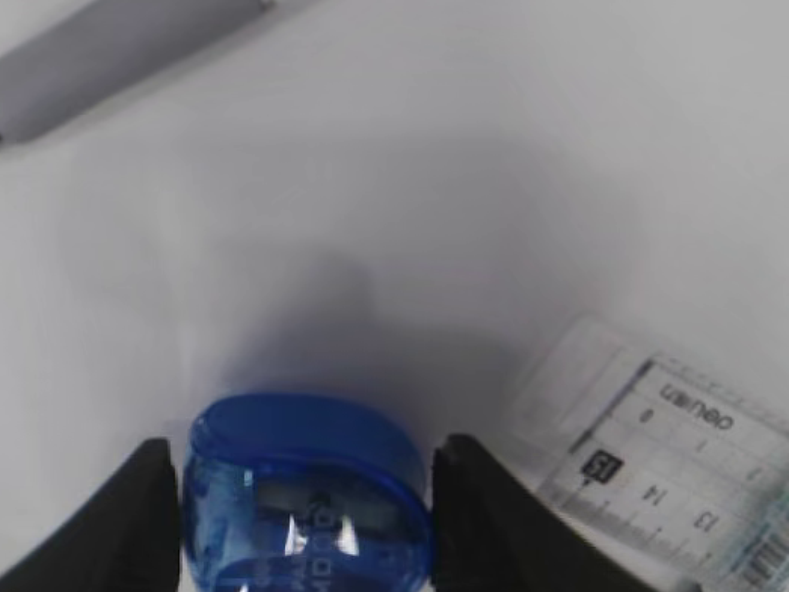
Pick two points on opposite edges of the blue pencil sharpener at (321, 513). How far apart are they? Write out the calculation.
Actual size ≈ 3.7 cm
Endpoints: (183, 513), (427, 513)
Size in pixels = 427 - 183 = 244 px
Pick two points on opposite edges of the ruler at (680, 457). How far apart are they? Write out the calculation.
Actual size ≈ 3.0 cm
Endpoints: (635, 547), (719, 383)
Size in pixels = √((719 - 635)² + (547 - 383)²) = 184 px
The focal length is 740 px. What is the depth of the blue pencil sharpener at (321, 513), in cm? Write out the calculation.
Distance from the camera = focal length · actual size / size in pixels = 740 · 3.7 / 244 = 11.2 cm
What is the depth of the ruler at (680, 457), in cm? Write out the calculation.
Distance from the camera = focal length · actual size / size in pixels = 740 · 3.0 / 184 = 12.1 cm
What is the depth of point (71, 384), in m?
0.126
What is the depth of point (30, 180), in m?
0.112
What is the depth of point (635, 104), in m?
0.102
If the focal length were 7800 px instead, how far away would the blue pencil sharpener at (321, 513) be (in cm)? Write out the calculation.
Distance from the camera = focal length · actual size / size in pixels = 7800 · 3.7 / 244 = 118.3 cm
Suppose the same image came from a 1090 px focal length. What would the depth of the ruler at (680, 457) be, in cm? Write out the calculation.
Distance from the camera = focal length · actual size / size in pixels = 1090 · 3.0 / 184 = 17.8 cm
